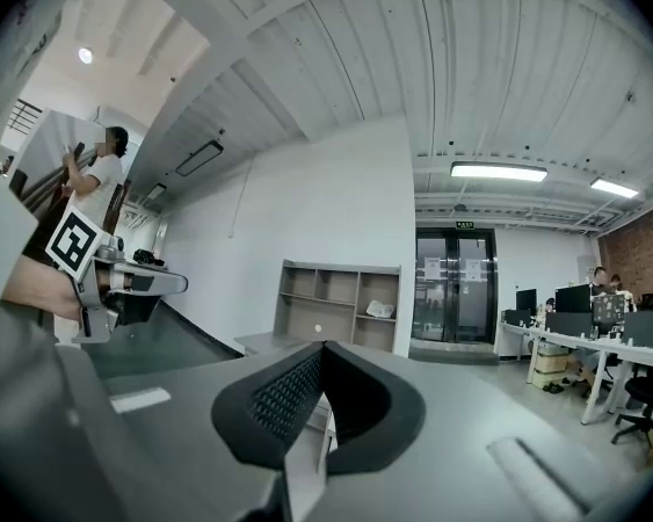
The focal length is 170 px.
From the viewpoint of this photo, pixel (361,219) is 130.6 cm away.
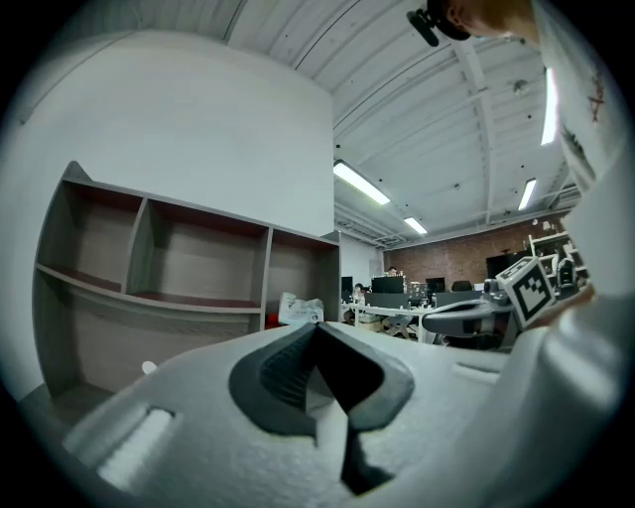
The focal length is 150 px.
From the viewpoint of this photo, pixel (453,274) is 360.2 cm away.
